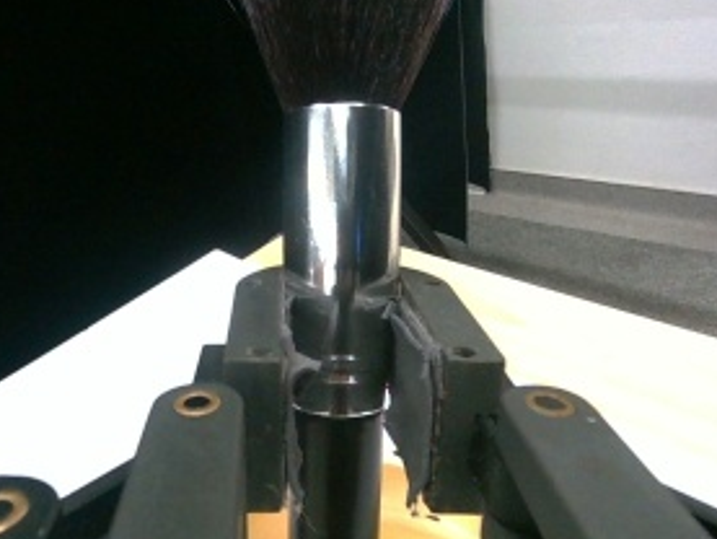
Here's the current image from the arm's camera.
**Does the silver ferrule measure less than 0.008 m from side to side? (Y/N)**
N

